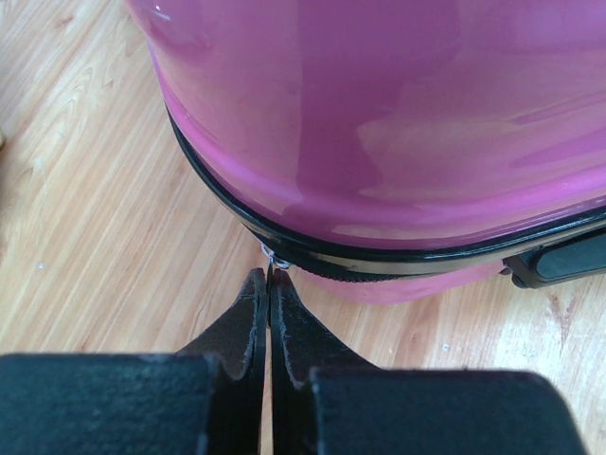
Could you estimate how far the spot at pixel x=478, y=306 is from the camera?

Estimated at 0.222 metres.

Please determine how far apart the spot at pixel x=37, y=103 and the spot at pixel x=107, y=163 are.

Around 0.094 metres, point to point.

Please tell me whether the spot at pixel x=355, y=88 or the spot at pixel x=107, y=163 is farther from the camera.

The spot at pixel x=107, y=163 is deeper.

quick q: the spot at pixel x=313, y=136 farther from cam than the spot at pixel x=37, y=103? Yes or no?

No

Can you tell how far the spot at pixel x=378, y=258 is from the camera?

About 0.111 metres.

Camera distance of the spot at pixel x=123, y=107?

Around 0.298 metres.

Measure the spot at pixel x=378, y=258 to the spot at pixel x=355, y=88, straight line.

I'd say 0.047 metres.

